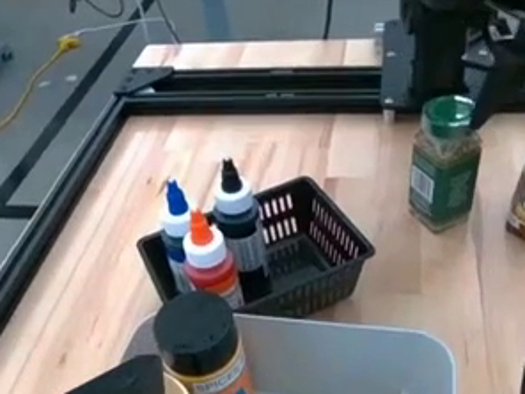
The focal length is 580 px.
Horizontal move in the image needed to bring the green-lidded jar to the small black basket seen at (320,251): left.
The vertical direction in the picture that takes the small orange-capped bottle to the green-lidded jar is up.
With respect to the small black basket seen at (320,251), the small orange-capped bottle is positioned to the left in the frame.
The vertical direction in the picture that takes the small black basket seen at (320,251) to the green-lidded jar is up.
